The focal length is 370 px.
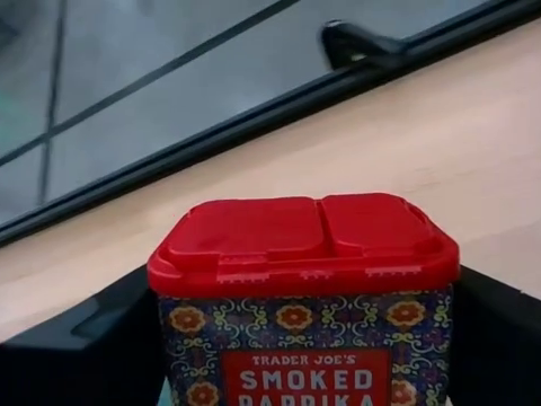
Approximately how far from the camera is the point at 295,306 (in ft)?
0.227

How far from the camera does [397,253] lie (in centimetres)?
7.0

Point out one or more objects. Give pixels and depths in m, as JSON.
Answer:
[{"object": "red-lidded paprika tub", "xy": [304, 300], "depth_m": 0.069}]

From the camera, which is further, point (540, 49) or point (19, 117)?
point (19, 117)

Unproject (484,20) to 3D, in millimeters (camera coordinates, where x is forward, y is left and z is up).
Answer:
(291, -170, 145)

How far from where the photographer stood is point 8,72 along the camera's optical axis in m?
2.611

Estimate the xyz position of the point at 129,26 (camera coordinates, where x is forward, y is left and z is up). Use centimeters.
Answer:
(214.9, 84.5, 105.3)

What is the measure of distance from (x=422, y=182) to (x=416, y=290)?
0.226 metres

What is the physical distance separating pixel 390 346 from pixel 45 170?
224.8 cm

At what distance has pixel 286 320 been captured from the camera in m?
0.070

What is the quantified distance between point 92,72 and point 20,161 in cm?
67.3

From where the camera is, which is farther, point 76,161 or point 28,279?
point 76,161

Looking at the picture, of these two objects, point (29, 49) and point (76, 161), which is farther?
point (29, 49)

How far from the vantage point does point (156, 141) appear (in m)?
1.573

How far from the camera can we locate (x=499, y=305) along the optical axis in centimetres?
7.2

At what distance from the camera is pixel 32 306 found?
402 mm

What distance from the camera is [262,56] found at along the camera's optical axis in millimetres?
1512

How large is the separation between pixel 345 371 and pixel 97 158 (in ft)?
6.393
